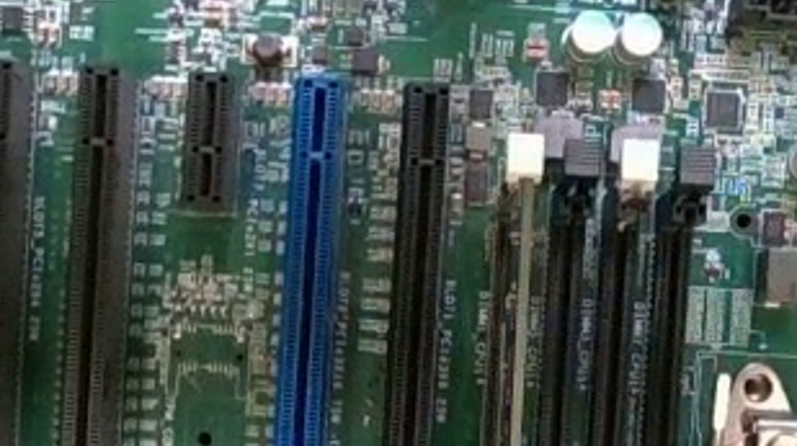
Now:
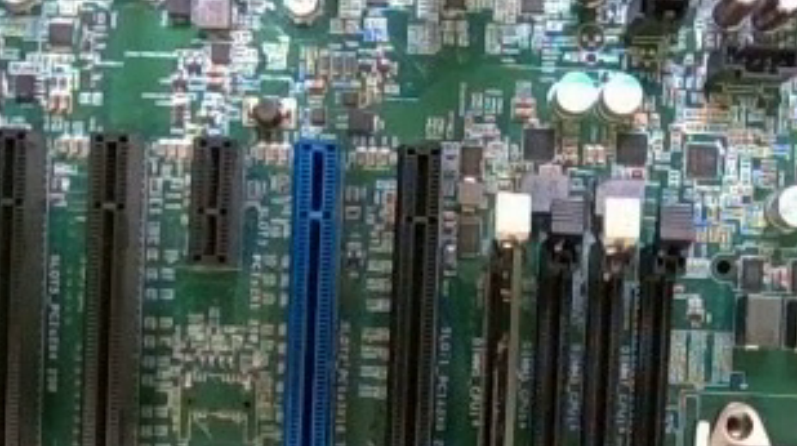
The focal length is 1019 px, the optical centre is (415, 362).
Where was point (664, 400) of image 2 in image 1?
[680, 359]
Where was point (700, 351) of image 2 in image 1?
[717, 309]
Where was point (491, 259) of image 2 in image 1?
[500, 207]
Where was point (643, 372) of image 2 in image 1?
[658, 328]
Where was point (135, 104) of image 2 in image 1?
[128, 39]
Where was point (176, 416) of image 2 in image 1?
[164, 368]
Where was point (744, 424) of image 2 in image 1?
[763, 386]
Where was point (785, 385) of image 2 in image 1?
out of view
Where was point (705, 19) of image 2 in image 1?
out of view
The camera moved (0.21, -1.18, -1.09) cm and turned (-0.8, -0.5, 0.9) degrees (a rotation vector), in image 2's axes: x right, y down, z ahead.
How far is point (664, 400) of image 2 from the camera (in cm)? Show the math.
In image 1: (680, 359)
Lens distortion: small
Without the rotation = (680, 359) rotated by (0.8, 0.5, -0.9) degrees = (689, 341)
Parallax in y = 341 - 400 = -59 px
Pixels from centre = 341 - 362 = -21 px
Depth = (focal length * move down - pixels from centre * move ahead) / parallax = (1019 * (-1.18) - (-21) * (-1.09)) / (-59) = (-1202.42 - 22.89) / (-59) = -1225.31 / (-59) = 20.8 cm
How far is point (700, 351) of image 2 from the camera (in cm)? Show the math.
In image 1: (717, 309)
Lens distortion: small
Without the rotation = (717, 309) rotated by (0.8, 0.5, -0.9) degrees = (726, 290)
Parallax in y = 290 - 351 = -61 px
Pixels from centre = 290 - 362 = -72 px
Depth = (focal length * move down - pixels from centre * move ahead) / parallax = (1019 * (-1.18) - (-72) * (-1.09)) / (-61) = (-1202.42 - 78.48) / (-61) = -1280.9 / (-61) = 21.0 cm
